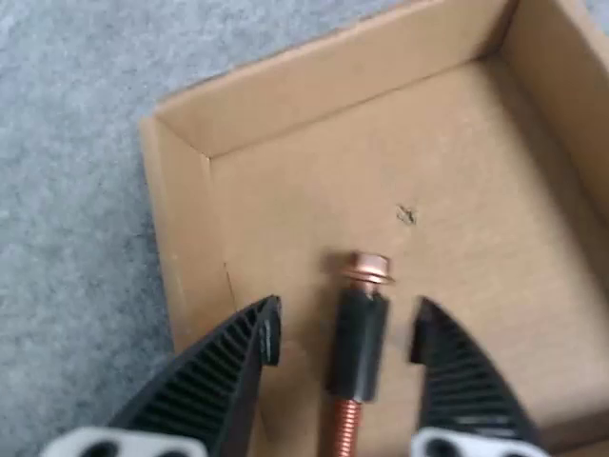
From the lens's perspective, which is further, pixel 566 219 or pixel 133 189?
pixel 133 189

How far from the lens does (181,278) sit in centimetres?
14.3

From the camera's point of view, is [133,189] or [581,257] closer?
[581,257]

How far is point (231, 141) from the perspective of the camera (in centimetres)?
19.1

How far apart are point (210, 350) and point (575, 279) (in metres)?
0.13

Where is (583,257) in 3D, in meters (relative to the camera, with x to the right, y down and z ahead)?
(0.096, 0.010, 0.154)

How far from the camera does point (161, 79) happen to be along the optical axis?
0.22m

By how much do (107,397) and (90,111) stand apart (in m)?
0.14

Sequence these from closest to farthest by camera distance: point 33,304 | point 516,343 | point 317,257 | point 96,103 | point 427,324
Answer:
point 427,324 → point 516,343 → point 317,257 → point 33,304 → point 96,103

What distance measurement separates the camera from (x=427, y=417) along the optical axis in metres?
0.08

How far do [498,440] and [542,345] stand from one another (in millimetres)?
85

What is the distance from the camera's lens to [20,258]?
20.4 cm

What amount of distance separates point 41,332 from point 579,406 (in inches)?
8.37

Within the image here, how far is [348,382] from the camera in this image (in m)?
0.14

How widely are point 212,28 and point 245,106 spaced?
0.08m

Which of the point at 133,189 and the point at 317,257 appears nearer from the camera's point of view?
the point at 317,257

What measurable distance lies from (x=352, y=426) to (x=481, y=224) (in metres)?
0.09

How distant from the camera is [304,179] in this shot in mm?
185

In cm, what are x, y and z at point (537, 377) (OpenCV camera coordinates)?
(7.5, 5.0, 14.5)

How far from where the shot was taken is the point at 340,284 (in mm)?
168

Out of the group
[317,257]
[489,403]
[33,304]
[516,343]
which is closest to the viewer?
[489,403]

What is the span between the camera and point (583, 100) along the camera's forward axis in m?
0.14

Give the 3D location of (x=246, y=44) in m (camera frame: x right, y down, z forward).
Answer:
(-0.034, -0.093, 0.217)
